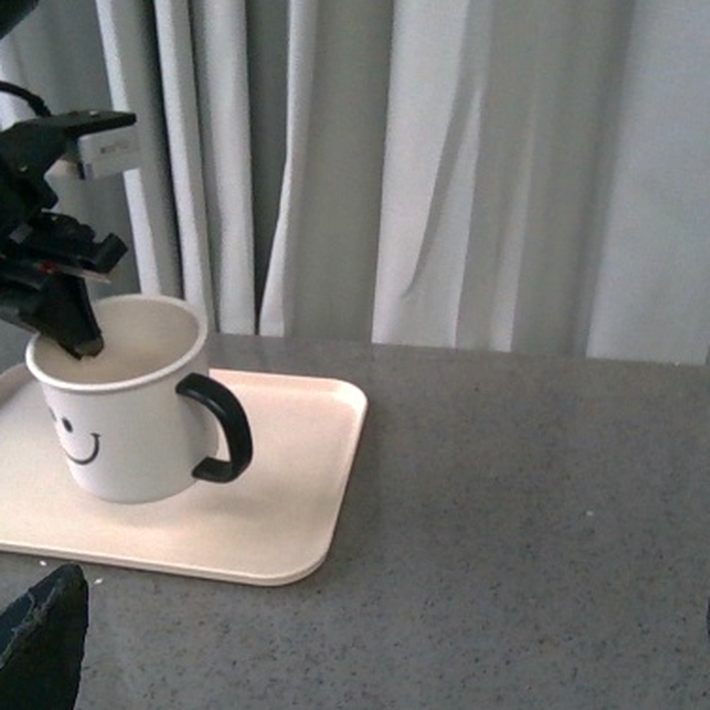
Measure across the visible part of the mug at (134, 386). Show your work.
Actual span: about 12.1 cm
Edges: (100, 301), (178, 493)
Span in pixels = sqrt((178 - 100)^2 + (493 - 301)^2) = 207 px
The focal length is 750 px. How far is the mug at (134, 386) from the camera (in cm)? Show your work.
Depth = focal length * actual span / span in pixels = 750 * 12.1 / 207 = 43.8 cm
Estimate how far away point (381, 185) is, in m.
0.632
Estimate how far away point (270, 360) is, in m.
0.669
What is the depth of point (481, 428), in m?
0.573
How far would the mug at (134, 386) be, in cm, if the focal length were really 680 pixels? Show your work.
Depth = focal length * actual span / span in pixels = 680 * 12.1 / 207 = 39.7 cm
